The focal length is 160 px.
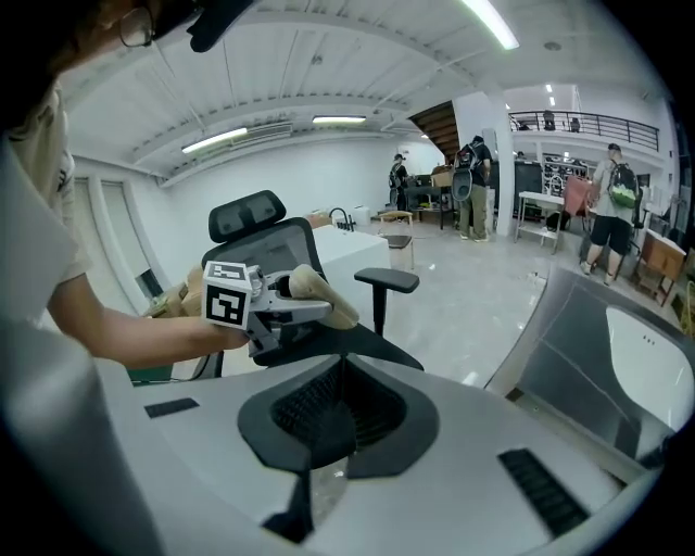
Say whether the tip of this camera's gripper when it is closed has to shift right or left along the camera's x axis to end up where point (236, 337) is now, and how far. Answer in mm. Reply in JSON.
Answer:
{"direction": "left", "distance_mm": 156}

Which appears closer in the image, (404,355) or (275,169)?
(404,355)

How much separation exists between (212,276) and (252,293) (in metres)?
0.058

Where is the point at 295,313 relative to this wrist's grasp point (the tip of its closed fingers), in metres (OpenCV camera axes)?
(-0.066, 0.001, 0.117)

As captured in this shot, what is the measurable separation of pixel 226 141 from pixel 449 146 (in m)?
5.572

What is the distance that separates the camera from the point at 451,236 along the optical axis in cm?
263.8

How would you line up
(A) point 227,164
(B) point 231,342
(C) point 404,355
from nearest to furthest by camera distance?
(B) point 231,342 < (C) point 404,355 < (A) point 227,164

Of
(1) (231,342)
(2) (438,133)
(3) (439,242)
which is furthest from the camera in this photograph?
(2) (438,133)

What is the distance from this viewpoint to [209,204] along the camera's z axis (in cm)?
307.8

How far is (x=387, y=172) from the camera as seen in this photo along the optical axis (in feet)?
14.927

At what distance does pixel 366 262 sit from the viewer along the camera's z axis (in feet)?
4.368

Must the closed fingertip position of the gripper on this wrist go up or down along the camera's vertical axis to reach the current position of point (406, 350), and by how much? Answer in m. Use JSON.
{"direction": "down", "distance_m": 0.472}

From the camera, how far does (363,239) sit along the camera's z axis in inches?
58.74

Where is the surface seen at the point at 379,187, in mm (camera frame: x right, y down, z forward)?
(969, -2689, 4653)

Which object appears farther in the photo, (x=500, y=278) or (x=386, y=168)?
(x=386, y=168)

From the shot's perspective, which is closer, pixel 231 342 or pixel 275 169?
pixel 231 342

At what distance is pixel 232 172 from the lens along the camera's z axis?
304.1 cm

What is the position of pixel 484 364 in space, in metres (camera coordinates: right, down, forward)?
(0.863, 0.563, 0.784)

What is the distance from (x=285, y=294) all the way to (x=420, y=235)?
3.145 meters

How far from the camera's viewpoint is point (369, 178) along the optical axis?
4.439 m

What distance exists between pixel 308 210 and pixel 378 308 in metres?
4.141

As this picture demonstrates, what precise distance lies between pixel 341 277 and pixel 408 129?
5.262 meters

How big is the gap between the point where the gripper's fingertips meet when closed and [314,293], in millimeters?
153

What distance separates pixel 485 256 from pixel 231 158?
5077 millimetres

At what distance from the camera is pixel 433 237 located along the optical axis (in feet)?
8.961

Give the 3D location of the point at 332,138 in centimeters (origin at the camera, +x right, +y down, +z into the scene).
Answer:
(-38.3, -349.1, 349.2)

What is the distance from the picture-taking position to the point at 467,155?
5.846 feet
